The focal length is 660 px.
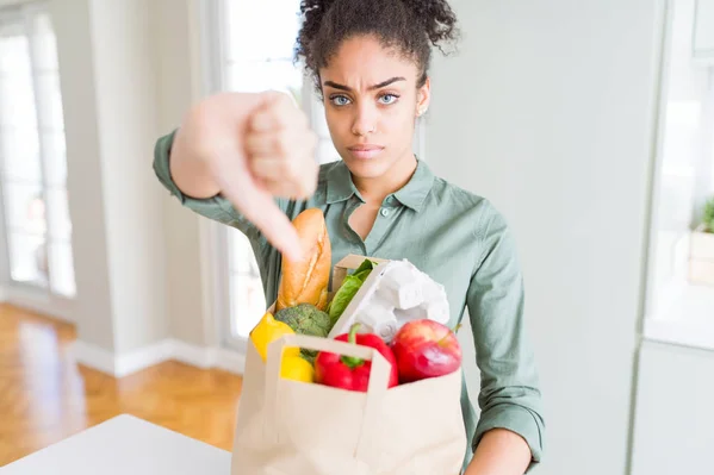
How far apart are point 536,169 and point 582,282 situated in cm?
38

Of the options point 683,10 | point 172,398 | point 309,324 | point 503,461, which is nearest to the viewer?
point 309,324

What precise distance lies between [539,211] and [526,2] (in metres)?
0.64

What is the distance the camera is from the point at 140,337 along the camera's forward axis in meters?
3.68

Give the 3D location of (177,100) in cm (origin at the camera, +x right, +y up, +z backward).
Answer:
(-97, 74, -352)

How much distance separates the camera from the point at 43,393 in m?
3.31

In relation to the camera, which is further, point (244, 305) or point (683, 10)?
point (244, 305)

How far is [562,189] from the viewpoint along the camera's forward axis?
2.02m

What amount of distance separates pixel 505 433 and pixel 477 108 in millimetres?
1427

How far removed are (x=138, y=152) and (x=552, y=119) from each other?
2375mm

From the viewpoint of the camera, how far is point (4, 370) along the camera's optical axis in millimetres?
3626

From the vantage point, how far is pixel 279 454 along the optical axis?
649mm

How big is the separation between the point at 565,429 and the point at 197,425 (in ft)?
5.51

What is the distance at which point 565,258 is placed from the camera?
2.03 m

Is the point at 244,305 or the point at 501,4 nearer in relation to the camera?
the point at 501,4

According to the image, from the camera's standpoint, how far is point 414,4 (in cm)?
107

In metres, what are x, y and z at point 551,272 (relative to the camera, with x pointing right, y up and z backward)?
(0.61, -0.11, -2.07)

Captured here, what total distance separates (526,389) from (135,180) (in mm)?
3013

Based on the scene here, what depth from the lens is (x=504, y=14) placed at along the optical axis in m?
2.06

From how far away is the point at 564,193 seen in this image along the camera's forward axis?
2015 millimetres

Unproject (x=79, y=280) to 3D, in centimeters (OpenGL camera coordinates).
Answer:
(-158, -24, -373)

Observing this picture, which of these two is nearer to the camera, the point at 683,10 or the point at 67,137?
the point at 683,10

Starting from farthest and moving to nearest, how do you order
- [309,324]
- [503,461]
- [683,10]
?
[683,10]
[503,461]
[309,324]
